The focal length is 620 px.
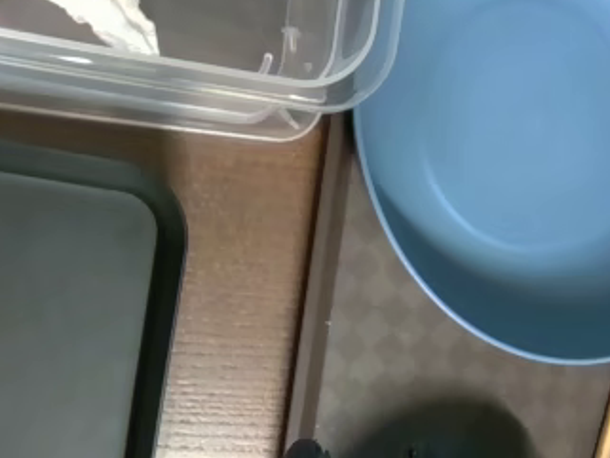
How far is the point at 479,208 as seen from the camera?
0.898 ft

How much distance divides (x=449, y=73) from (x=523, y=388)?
0.497ft

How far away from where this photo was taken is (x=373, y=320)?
268mm

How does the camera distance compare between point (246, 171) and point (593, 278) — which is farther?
point (593, 278)

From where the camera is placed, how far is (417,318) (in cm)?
27.3

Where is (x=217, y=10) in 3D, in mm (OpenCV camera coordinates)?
(-34, -86, 250)

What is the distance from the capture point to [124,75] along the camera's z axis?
152 mm

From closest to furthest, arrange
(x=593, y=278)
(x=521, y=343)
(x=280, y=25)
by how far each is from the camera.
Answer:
(x=521, y=343) → (x=280, y=25) → (x=593, y=278)

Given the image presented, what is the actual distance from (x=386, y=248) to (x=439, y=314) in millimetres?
40

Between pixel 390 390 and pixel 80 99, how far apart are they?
17.4 cm

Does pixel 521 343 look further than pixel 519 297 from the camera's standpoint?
No

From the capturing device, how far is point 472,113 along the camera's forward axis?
0.271 metres

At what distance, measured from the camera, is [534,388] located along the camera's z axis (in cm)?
28.7

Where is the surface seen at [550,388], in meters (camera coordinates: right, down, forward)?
(0.120, 0.078, 0.289)

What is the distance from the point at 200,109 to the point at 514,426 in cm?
20.3

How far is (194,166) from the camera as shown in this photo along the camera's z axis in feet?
0.823

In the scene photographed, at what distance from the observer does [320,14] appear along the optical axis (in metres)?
0.256

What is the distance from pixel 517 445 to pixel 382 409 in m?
0.073

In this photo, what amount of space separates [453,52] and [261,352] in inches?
6.02

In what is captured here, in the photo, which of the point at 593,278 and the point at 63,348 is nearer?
the point at 63,348

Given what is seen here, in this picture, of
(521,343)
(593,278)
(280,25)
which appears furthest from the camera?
(593,278)

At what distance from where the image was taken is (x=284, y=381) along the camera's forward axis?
0.261 m

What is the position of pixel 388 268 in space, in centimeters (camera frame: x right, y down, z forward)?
(3.7, 1.8, 26.9)
